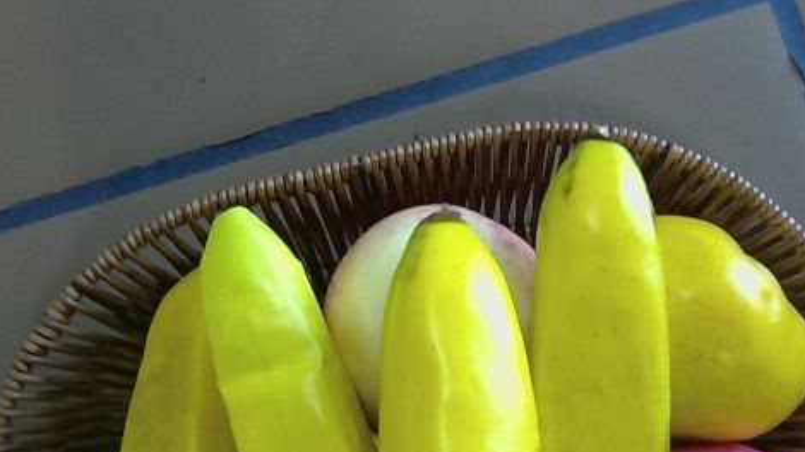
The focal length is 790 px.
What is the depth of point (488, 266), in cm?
21.5
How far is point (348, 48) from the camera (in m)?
0.328
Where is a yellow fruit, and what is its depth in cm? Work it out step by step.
Position in the image: (740, 343)
Endpoints: (732, 239), (746, 438)
Apparent size = √((746 - 732)² + (438 - 239)²) = 199 px
True size ≈ 6.2 cm
Depth = focal length · true size / apparent size = 790 · 6.2 / 199 = 24.6 cm
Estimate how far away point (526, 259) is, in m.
0.249
